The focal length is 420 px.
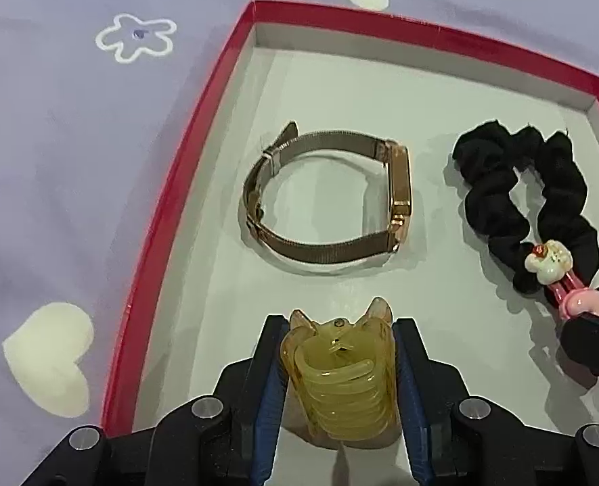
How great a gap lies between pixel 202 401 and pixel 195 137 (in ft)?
0.315

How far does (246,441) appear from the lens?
7.3 centimetres

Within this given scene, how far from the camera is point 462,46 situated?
18.7cm

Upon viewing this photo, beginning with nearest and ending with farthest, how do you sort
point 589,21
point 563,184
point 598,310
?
point 598,310 < point 563,184 < point 589,21

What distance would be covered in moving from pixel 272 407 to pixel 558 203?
5.45 inches

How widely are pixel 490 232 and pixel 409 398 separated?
8.9cm

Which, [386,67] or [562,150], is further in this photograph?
[386,67]

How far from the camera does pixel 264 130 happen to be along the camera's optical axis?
0.171 meters

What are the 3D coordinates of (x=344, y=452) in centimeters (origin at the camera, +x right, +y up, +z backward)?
(1.3, -6.5, -11.8)

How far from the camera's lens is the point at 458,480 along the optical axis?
2.51 inches

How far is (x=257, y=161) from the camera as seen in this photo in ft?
0.508

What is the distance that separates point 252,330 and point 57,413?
72 mm

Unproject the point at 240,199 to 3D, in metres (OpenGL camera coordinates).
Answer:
(-0.022, 0.016, -0.156)

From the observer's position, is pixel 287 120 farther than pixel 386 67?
No

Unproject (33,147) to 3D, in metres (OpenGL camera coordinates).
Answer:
(-0.114, 0.039, -0.148)

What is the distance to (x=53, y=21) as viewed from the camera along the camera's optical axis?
0.580 feet

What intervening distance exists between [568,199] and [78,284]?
0.190m

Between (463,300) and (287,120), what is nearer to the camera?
(463,300)

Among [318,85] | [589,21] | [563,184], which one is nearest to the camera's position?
[563,184]

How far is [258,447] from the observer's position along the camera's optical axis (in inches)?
2.88

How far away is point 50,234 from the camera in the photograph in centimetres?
13.4

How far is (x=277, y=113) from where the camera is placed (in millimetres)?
177

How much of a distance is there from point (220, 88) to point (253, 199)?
0.052 metres
